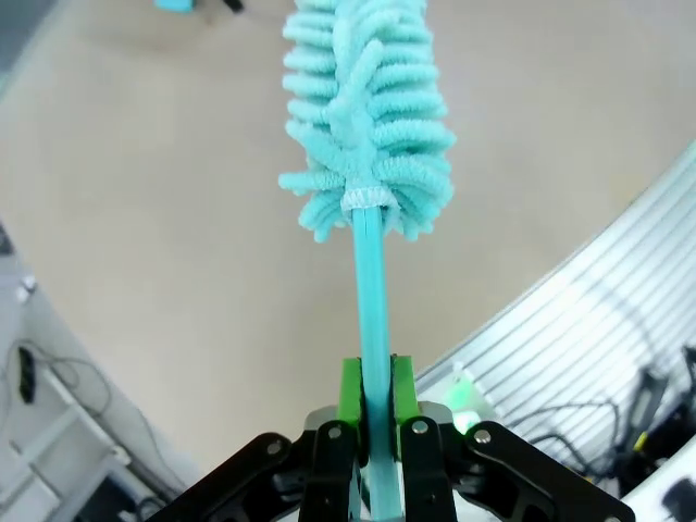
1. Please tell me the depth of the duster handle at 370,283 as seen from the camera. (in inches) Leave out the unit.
5
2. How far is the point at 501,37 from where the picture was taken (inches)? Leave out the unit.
12
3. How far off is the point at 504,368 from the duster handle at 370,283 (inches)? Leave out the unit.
19
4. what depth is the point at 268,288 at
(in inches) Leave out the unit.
15
